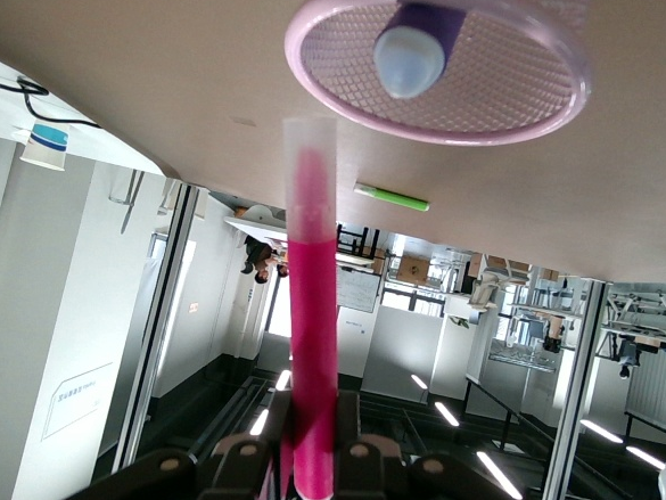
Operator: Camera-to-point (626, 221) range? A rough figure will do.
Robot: Approximately 54 centimeters
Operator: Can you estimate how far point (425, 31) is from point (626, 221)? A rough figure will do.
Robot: Approximately 56 centimeters
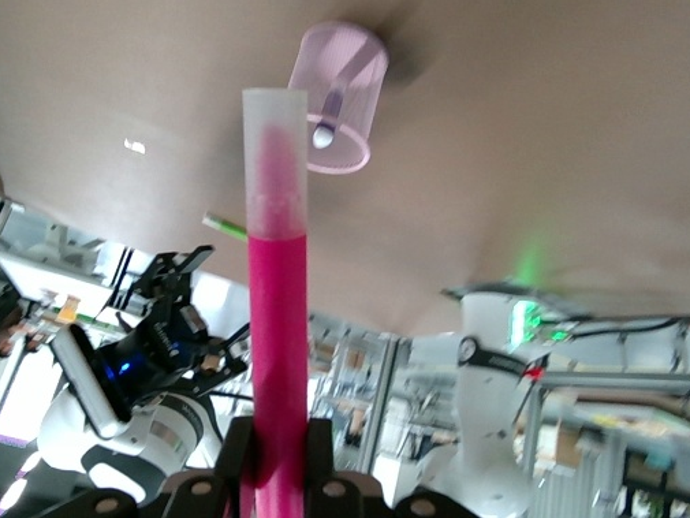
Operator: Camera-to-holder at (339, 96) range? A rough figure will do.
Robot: Approximately 43 centimeters
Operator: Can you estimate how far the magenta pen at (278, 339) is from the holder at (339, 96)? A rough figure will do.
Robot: Approximately 34 centimeters
